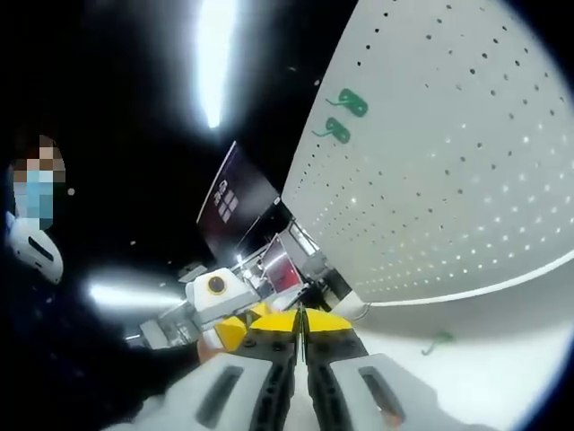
Now determine: the mounting plate at (448, 180) or the surface at (283, 163), which is farther from the camera?
Answer:
surface at (283, 163)
Estimate how far from the lens the loose green hook at (438, 340) is. In mm, please. Leave out the unit.
Answer:
162
What is the depth value of the surface at (301, 94) (mm)? Leave out the unit.
Answer:
2403
Not the pixel distance, the real one: how far is the surface at (425, 242) from the loose green hook at (438, 340) (mm)? Leave out the unit.
Answer:
142
Tell me the distance between the camera and the surface at (257, 183). In mm, please. Leave out the unit.
Answer:
712
Find the depth of the surface at (162, 277). In mm, please. Leave out the unit.
Answer:
3700
Which object lies further away from the lens, the surface at (406, 138) or the surface at (425, 242)?
Answer:
surface at (425, 242)
